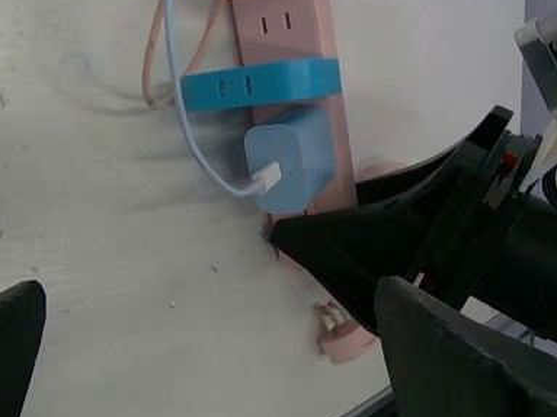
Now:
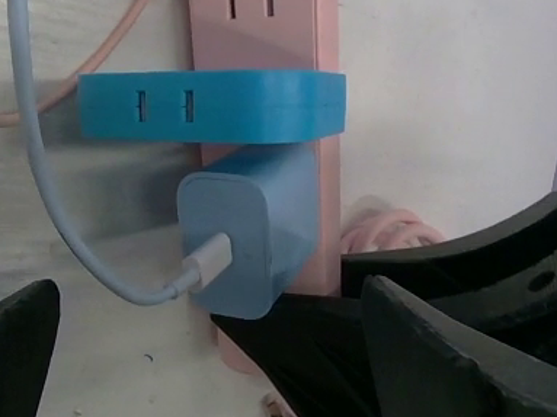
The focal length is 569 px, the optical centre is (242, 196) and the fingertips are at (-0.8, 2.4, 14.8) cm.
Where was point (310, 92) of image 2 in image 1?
[317, 69]
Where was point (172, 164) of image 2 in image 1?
[236, 132]
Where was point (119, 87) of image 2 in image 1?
[208, 80]
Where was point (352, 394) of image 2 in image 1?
[364, 273]
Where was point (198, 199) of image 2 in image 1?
[257, 141]
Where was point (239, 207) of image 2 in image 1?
[282, 143]
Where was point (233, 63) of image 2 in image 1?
[268, 59]
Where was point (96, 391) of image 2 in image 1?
[190, 289]
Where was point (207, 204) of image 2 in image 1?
[263, 143]
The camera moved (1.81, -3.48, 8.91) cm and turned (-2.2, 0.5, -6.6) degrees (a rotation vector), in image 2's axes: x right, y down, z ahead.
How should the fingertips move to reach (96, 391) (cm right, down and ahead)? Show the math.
Same point in image 1: (190, 289)
Lens distortion: small
Without the rotation = (190, 289) rotated by (2.2, -0.5, 6.6) degrees = (176, 260)
Disparity in y = 260 − 391 = -131 px
Pixels from centre = 260 − 196 = 64 px
Depth = (focal length × move down − pixels from centre × move ahead) ÷ disparity = (569 × (-3.48) − 64 × 8.91) ÷ (-131) = (-1980.12 − 570.24) ÷ (-131) = -2550.36 ÷ (-131) = 19.5 cm
Right of the camera = (x − centre x) × depth ÷ focal length = (96 − 242) × 19.5 ÷ 569 = -5.0 cm
Down from the camera = (y − centre y) × depth ÷ focal length = (391 − 196) × 19.5 ÷ 569 = 6.7 cm
From the fingertips = (right, down, depth) − fingertips = (-5.0, 6.7, 19.5) − (-0.8, 2.4, 14.8) = (-4.2, 4.3, 4.7) cm
Is that point where the fingertips would close? no
